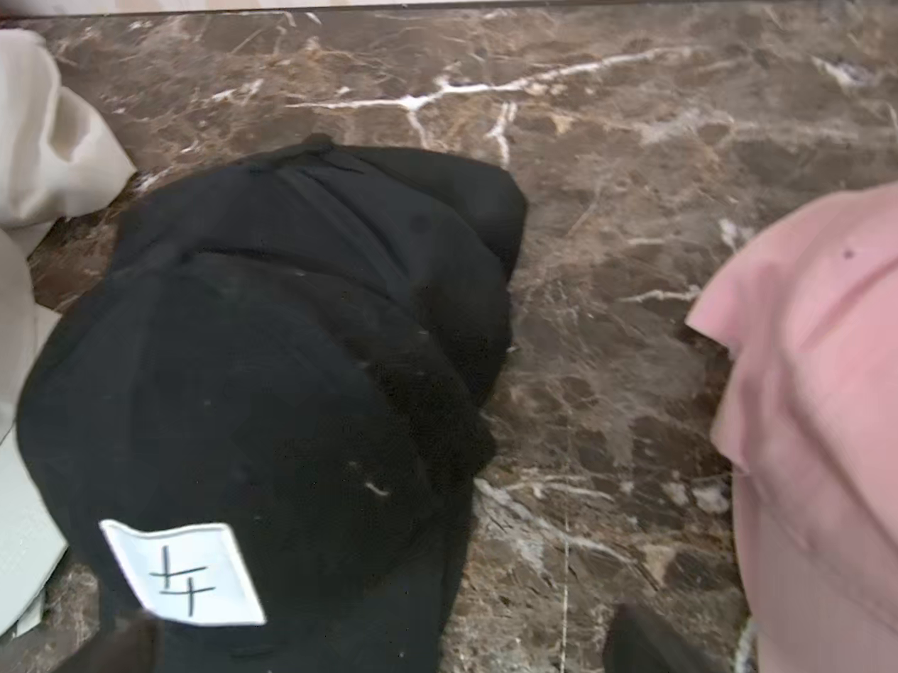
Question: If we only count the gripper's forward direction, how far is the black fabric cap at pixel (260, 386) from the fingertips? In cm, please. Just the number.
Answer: 6.8

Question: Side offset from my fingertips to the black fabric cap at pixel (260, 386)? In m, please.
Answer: 0.040 to the left

